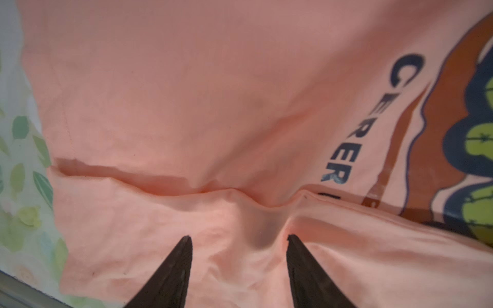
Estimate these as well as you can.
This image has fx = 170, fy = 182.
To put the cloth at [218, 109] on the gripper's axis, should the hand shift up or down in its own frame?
Up
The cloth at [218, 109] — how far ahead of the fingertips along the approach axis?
About 1.7 inches
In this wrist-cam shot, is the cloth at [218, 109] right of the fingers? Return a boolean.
False
